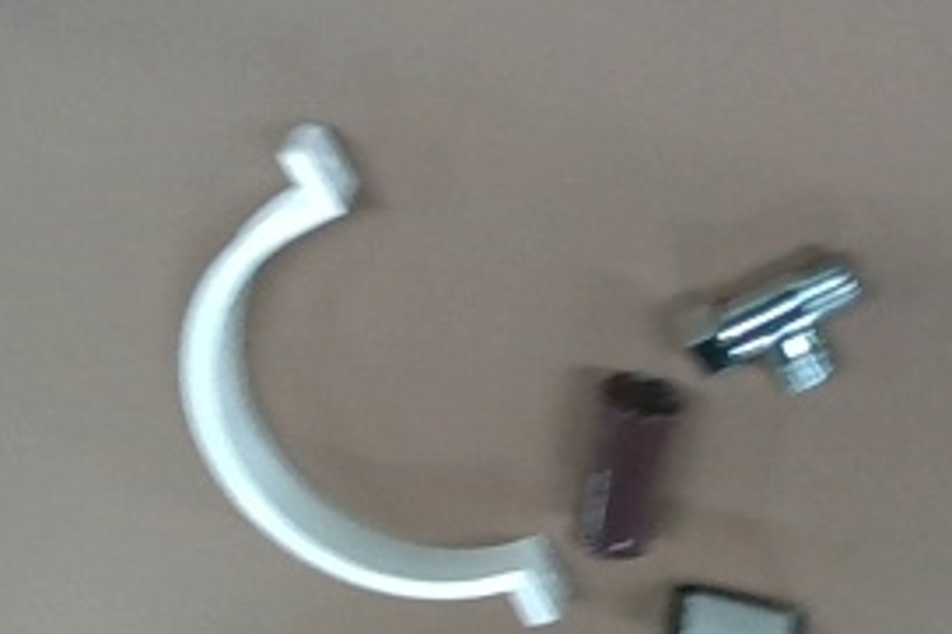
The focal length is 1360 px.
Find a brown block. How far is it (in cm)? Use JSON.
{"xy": [624, 460], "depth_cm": 47.7}
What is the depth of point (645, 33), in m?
0.442
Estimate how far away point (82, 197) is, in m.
0.487
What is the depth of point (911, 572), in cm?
50.6
